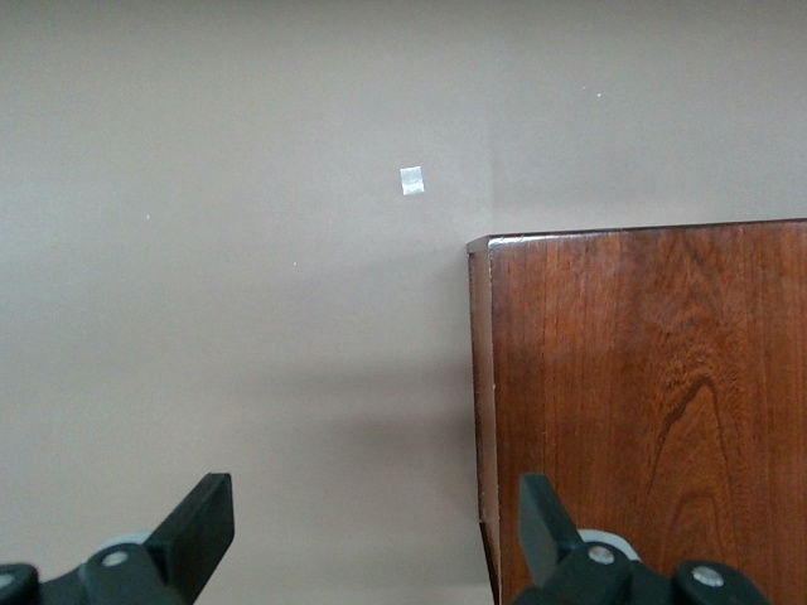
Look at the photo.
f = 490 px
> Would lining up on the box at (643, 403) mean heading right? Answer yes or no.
yes
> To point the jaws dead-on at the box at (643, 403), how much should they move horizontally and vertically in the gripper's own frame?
18.6 cm to the right / 2.7 cm down
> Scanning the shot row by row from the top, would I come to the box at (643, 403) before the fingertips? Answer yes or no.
yes
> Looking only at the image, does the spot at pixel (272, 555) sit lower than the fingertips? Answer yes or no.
yes
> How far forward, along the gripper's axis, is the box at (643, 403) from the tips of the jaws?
~19.7 cm
